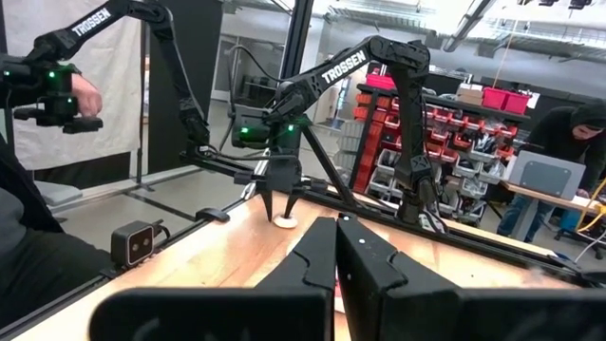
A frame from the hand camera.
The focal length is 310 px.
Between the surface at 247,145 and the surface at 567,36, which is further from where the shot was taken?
The surface at 567,36.

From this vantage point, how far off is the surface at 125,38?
2.17 m.

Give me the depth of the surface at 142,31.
2.27 m.

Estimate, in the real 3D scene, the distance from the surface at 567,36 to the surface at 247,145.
4.75 m.

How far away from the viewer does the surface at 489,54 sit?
4.13 m.

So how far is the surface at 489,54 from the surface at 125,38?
4.31 m.

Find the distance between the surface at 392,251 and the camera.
0.07 m.

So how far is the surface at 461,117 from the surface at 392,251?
2.24 m.

